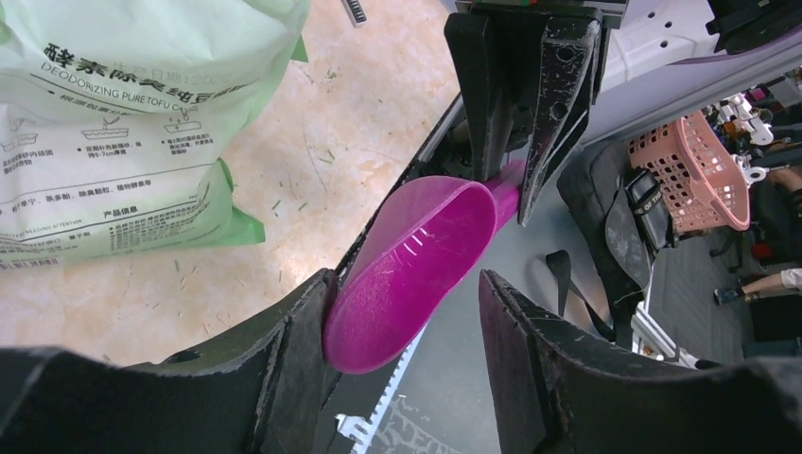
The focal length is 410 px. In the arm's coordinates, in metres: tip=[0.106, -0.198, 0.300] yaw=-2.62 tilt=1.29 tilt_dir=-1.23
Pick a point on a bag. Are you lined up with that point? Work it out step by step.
Bag: pixel (134, 84)
Spot straight below the gripper: (366, 295)
Error right in the picture ≈ -0.108 m
Error up in the picture ≈ 0.108 m
Picture right, in the arm's axes = (cos(yaw), sin(yaw)) = (cos(-2.62), sin(-2.62)) = (-0.867, -0.498)
Picture up, in the arm's axes = (-sin(yaw), cos(yaw)) = (0.498, -0.867)
Move = error right × picture right + error up × picture up = -0.108 × (-0.867, -0.498) + 0.108 × (0.498, -0.867) = (0.147, -0.040) m
Target = tip + move = (0.106, -0.198) + (0.147, -0.040) = (0.253, -0.238) m
Length of the move = √(0.147² + (-0.040)²) = 0.152 m
Lined up (within 0.02 m)? 0.152 ≥ 0.02, so no
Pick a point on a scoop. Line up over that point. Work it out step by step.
Scoop: pixel (444, 236)
Spot straight below the gripper: (366, 295)
Error right in the picture ≈ 0.043 m
Error up in the picture ≈ 0.035 m
Picture right, in the arm's axes = (cos(yaw), sin(yaw)) = (cos(-2.62), sin(-2.62)) = (-0.867, -0.498)
Picture up, in the arm's axes = (-sin(yaw), cos(yaw)) = (0.498, -0.867)
Move = error right × picture right + error up × picture up = 0.043 × (-0.867, -0.498) + 0.035 × (0.498, -0.867) = (-0.020, -0.052) m
Target = tip + move = (0.106, -0.198) + (-0.020, -0.052) = (0.086, -0.250) m
Length of the move = √((-0.020)² + (-0.052)²) = 0.056 m
Lined up already (within 0.02 m)? 0.056 ≥ 0.02, so no
